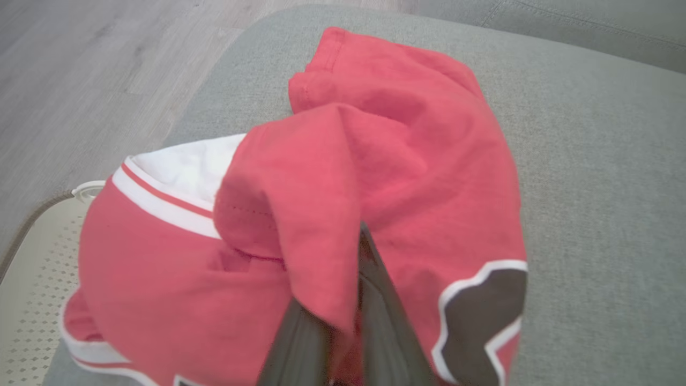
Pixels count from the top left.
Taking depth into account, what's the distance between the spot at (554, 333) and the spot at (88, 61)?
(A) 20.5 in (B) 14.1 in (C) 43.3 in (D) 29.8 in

C

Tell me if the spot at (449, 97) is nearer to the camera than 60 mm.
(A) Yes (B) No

B

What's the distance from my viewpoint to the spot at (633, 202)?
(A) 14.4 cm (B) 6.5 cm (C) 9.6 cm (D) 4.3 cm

A

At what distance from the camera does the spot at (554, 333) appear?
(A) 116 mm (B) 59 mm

A

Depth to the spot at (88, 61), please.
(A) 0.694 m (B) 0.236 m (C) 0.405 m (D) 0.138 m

A

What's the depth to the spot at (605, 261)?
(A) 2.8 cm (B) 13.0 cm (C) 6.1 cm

B

